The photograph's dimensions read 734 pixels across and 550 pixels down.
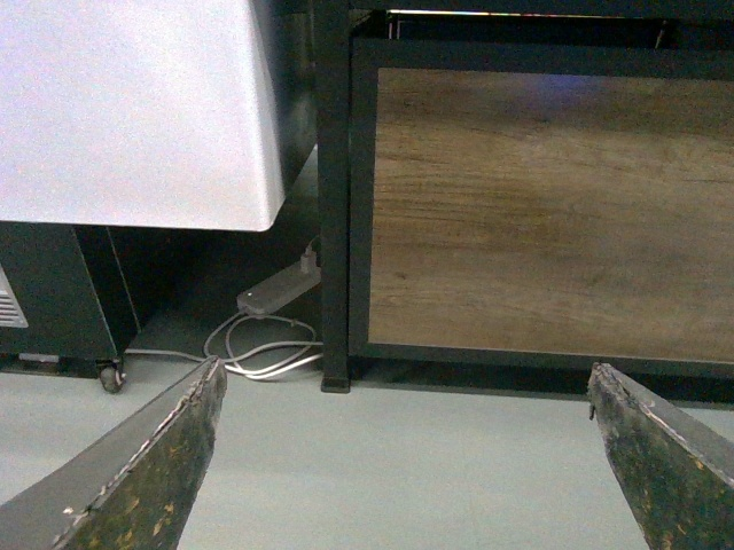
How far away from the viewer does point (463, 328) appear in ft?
2.27

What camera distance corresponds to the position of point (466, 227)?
0.59 metres

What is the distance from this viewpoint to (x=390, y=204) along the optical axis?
0.59 meters

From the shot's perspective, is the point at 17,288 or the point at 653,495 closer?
the point at 653,495

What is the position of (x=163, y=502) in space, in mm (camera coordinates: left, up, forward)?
(34, -37, 76)

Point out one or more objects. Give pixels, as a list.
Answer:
- white cabinet (139, 110)
- power strip (275, 293)

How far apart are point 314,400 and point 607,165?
0.55 metres

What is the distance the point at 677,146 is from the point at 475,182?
228mm

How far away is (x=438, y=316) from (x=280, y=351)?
328 mm

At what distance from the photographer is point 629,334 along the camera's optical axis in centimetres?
66.7

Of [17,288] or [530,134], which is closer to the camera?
[530,134]

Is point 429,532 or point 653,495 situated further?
point 429,532

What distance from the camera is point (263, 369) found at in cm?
82.1

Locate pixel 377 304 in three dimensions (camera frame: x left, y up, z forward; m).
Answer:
(-0.017, -0.036, 0.682)

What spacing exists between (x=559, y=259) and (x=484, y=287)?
4.11 inches

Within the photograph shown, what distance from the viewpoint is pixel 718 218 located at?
561 millimetres

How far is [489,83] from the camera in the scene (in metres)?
0.50

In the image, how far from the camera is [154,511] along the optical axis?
0.07 metres
